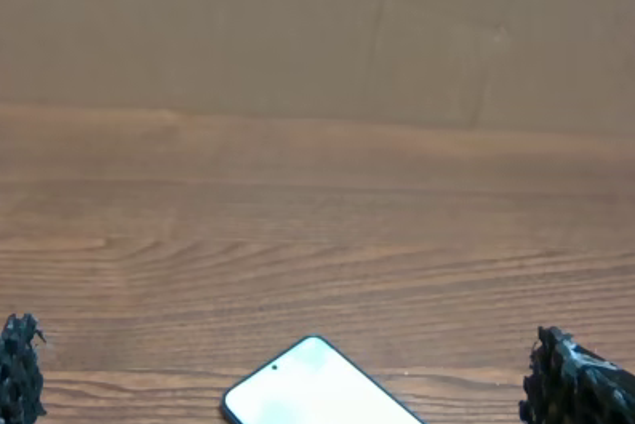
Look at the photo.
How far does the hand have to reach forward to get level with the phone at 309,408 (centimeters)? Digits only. 12.1
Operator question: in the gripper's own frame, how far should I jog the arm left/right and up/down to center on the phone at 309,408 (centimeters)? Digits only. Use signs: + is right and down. +1.0, +15.9
